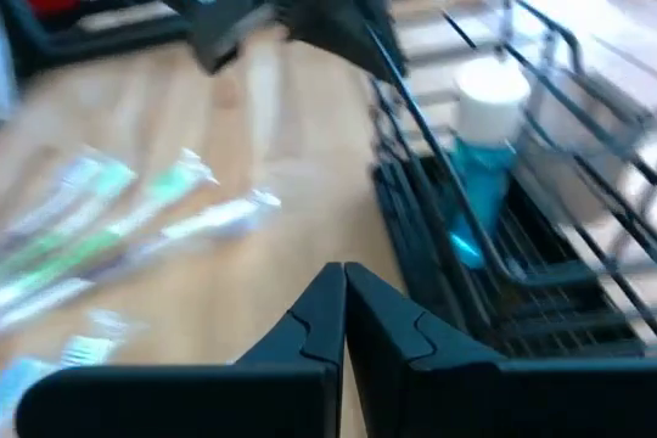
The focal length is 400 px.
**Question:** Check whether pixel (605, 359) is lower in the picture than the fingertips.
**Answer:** yes

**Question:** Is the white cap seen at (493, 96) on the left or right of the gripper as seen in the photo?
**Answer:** right

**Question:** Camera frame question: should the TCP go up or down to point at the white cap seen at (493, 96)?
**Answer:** up

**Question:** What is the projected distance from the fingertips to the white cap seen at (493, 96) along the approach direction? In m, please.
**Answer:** 0.04 meters

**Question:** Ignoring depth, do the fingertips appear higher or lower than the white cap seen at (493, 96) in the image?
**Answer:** lower

